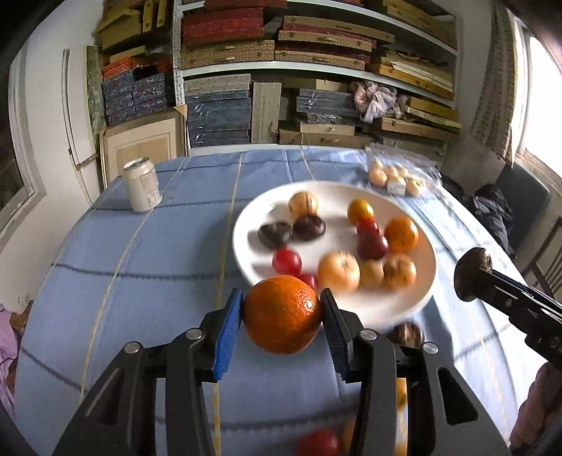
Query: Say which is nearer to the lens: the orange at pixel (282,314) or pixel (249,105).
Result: The orange at pixel (282,314).
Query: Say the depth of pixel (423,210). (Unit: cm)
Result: 37.2 cm.
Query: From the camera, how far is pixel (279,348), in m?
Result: 0.103 m.
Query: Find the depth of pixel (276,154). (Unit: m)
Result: 0.530 m.
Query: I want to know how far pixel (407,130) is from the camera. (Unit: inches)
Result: 41.9 in.
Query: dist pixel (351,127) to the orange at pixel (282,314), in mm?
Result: 1378 mm.
